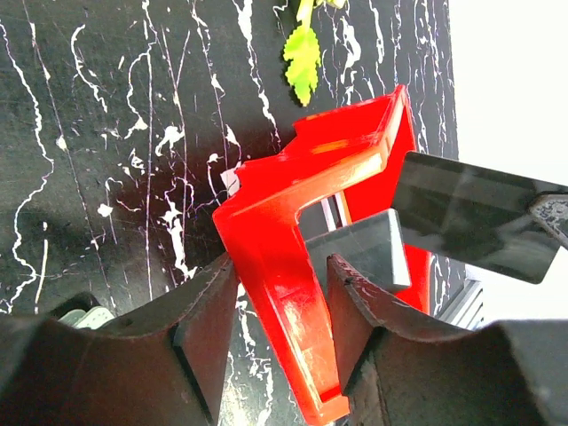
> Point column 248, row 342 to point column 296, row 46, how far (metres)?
The distance is about 0.221 m.
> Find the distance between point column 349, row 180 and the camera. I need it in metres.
That's 0.132 m.
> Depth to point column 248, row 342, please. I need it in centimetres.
It's roughly 24.3 cm from the lens.
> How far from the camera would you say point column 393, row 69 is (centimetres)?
The depth is 37.2 cm.
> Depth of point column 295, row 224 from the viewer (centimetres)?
Looks like 13.5 cm.
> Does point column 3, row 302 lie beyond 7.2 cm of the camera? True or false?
True
